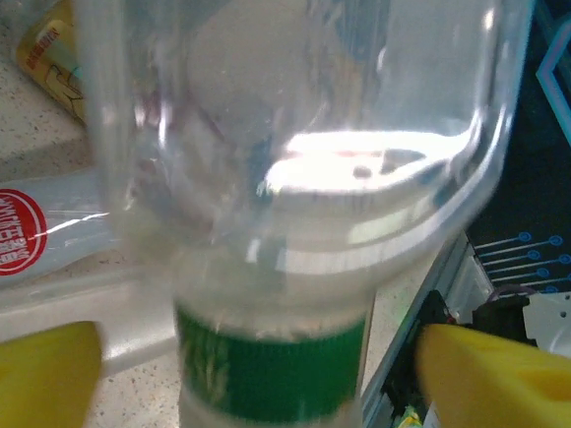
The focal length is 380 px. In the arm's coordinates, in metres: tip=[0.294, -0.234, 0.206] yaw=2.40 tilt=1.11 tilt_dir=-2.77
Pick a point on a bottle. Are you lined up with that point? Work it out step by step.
Bottle: at (37, 17)
Going straight down, the gripper lands at: (47, 369)
Error right in the image ≈ -0.066 m
Error up in the image ≈ 0.195 m
Image right, in the arm's axes = (cos(yaw), sin(yaw)) = (cos(2.40), sin(2.40)) = (-0.737, 0.675)
Image up, in the arm's axes = (-sin(yaw), cos(yaw)) = (-0.675, -0.737)
Move = error right × image right + error up × image up = -0.066 × (-0.737, 0.675) + 0.195 × (-0.675, -0.737) = (-0.083, -0.188) m
Target = tip + move = (0.294, -0.234) + (-0.083, -0.188) = (0.211, -0.422) m
Length of the move = √((-0.083)² + (-0.188)²) = 0.206 m
Lined up (within 0.02 m)? 0.206 ≥ 0.02, so no
